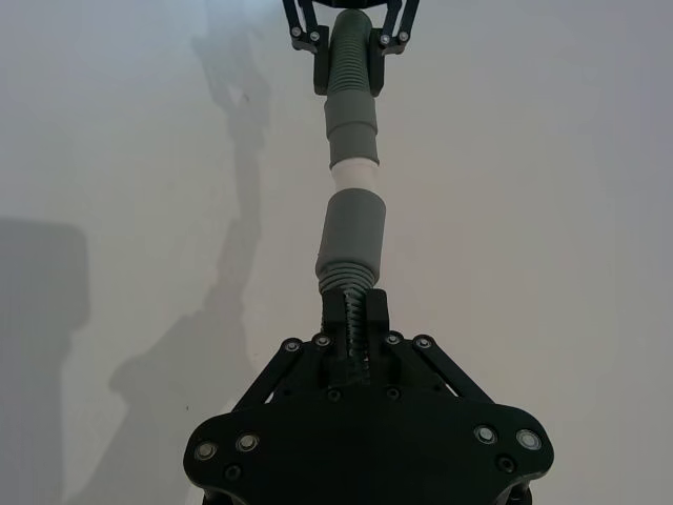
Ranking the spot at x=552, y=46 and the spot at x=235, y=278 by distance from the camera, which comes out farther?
the spot at x=552, y=46

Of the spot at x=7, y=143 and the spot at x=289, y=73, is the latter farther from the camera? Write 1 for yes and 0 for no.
1

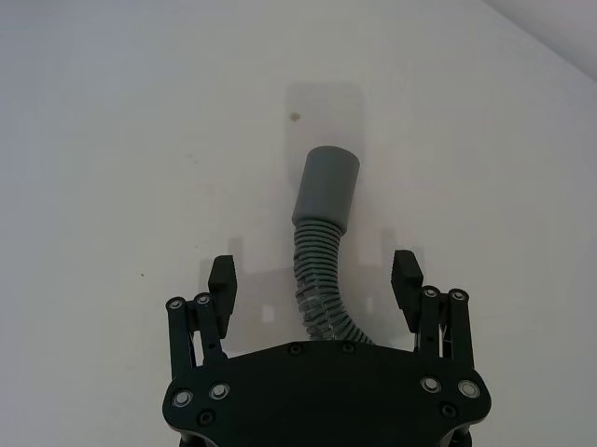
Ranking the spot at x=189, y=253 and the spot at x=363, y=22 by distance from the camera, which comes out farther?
the spot at x=363, y=22

